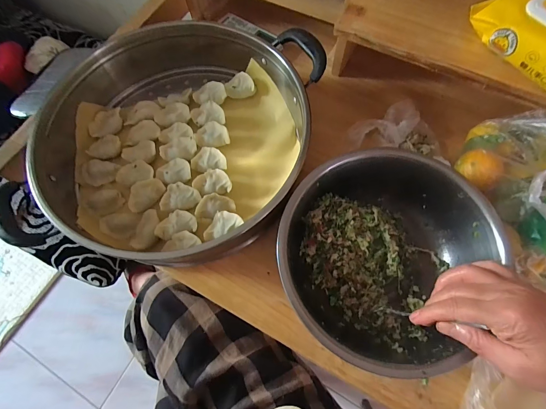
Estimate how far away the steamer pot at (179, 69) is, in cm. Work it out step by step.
Edge pixels: (27, 144), (308, 144)
Actual size ≈ 37.5 cm
Size in pixels = 308 − 27 = 281 px
Focal length ≈ 290 px
Depth = focal length × actual size ÷ size in pixels = 290 × 37.5 ÷ 281 = 38.7 cm
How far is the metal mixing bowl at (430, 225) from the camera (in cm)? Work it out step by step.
Edge pixels: (277, 263), (512, 263)
Actual size ≈ 26.4 cm
Size in pixels = 512 − 277 = 235 px
Depth = focal length × actual size ÷ size in pixels = 290 × 26.4 ÷ 235 = 32.6 cm
